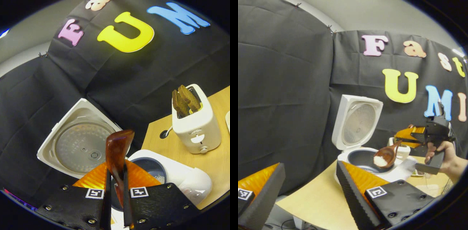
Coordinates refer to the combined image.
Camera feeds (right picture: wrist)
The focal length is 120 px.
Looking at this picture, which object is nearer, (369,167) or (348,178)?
(348,178)

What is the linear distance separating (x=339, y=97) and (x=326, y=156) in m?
0.700

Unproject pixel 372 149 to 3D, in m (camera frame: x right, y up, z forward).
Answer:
(0.110, -0.192, 0.557)

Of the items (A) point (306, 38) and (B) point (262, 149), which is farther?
(A) point (306, 38)

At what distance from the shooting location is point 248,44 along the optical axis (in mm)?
310

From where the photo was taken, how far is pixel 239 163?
357 mm

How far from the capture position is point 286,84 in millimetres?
633

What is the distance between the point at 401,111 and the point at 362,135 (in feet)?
2.013

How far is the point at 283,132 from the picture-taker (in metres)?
0.659

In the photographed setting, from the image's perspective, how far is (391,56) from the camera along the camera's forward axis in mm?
978

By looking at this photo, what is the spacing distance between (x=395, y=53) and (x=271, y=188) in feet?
4.277

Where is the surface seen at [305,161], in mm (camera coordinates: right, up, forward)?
(-392, -481, 895)

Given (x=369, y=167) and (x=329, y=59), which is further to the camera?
(x=329, y=59)

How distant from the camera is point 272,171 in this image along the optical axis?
3.61 inches

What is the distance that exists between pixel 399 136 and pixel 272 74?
0.737 meters

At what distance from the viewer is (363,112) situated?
47.6cm

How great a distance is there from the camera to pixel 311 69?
83.1 cm
